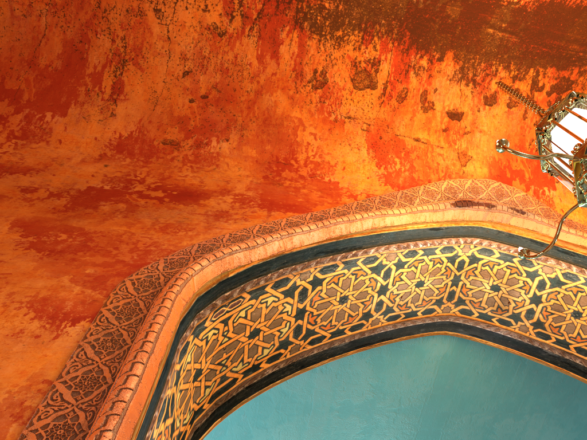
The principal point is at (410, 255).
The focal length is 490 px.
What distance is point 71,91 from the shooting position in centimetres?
331

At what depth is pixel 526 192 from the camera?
395cm

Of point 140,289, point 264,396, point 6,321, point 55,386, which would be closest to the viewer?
point 55,386

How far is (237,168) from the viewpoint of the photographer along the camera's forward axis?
11.2 ft

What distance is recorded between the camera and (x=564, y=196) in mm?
4124

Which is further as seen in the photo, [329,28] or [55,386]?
[329,28]

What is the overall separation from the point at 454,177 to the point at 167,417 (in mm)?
2611

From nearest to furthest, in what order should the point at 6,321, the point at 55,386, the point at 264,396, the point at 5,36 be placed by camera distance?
the point at 55,386 < the point at 6,321 < the point at 5,36 < the point at 264,396

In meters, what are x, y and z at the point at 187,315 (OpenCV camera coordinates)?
(-1.02, 0.28, 2.24)

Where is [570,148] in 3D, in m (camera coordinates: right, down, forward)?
(0.75, -0.51, 2.33)

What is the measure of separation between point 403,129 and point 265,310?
1.85 metres

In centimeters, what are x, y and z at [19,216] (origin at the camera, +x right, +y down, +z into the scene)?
(-200, -20, 249)

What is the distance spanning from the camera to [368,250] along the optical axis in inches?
132

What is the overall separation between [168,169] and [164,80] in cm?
76

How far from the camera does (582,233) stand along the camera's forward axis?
3.72 m

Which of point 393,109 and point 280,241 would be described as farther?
point 393,109

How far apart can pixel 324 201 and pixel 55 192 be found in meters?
1.55

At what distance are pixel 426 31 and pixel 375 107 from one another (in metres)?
0.70

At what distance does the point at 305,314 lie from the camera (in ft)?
10.7

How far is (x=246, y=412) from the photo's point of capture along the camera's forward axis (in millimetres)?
4472

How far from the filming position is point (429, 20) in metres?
3.75

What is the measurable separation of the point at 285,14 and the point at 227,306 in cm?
227

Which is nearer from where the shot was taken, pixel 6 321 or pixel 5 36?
pixel 6 321
